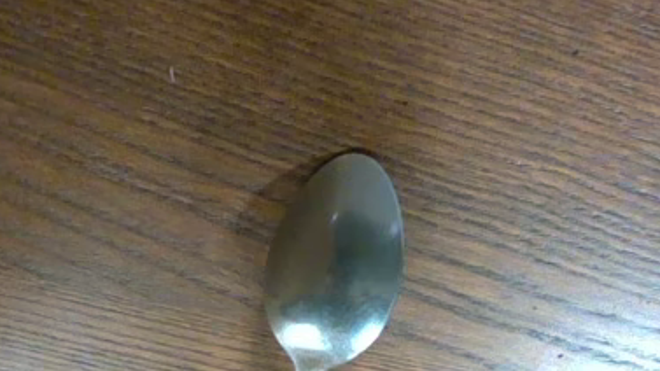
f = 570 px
> Tell me how far into the scene the spot at pixel (622, 308) sits, measured from the camera.
A: 210 millimeters
B: 133 millimeters
B
> Determine the distance from the spot at pixel (182, 233) to the spot at pixel (312, 130).
A: 37 millimeters
B: 57 millimeters
A
> Depth of the spot at pixel (182, 233) from the viewer?
A: 418 millimeters
B: 761 millimeters
C: 126 millimeters
D: 230 millimeters
C
